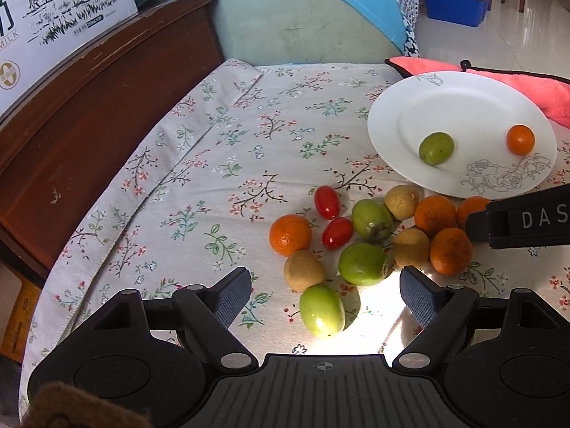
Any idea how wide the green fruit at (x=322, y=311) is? about 2.7 centimetres
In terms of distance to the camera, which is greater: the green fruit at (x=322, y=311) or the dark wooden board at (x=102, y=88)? the dark wooden board
